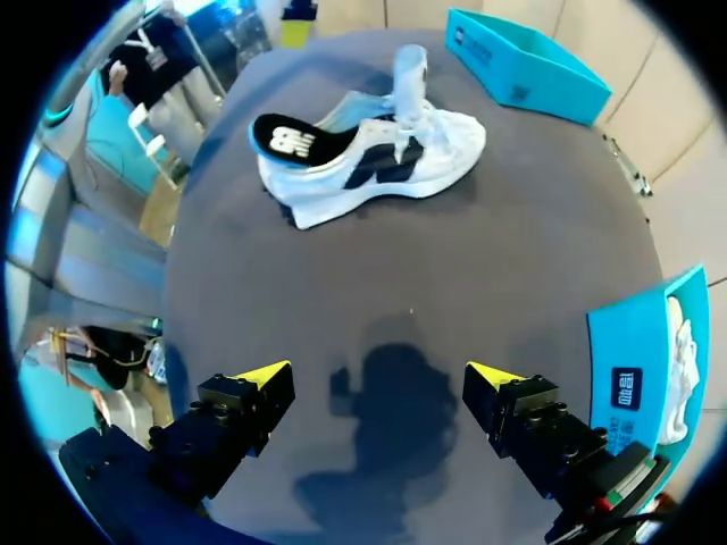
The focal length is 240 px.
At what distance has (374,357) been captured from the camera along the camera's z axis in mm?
247

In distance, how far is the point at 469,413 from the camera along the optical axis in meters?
0.22

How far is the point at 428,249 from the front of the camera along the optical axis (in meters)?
0.27

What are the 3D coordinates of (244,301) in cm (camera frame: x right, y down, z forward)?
(-17.1, 2.8, 27.0)

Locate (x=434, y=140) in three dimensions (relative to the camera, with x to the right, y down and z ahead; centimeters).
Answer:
(6.3, -15.9, 23.5)

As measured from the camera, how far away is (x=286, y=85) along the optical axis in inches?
15.37

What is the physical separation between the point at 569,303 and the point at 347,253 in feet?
0.98

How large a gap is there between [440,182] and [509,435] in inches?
10.80

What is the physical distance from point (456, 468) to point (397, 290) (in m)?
0.23

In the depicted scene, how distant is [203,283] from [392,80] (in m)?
0.51

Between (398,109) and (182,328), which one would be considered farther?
(182,328)

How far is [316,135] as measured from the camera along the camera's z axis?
0.22 meters

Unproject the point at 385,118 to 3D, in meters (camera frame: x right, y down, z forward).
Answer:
(0.008, -0.191, 0.238)

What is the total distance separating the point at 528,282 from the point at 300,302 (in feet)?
0.91

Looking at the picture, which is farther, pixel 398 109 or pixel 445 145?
pixel 445 145

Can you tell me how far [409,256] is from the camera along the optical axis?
0.27m

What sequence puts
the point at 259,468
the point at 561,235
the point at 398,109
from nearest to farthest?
the point at 398,109 < the point at 259,468 < the point at 561,235

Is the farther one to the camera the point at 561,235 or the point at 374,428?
the point at 561,235

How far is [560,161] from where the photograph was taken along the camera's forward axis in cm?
29.6

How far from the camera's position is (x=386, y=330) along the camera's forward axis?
253 mm

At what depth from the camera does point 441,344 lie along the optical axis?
0.24m

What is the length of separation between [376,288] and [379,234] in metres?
0.07

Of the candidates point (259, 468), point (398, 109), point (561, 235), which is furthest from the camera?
point (561, 235)
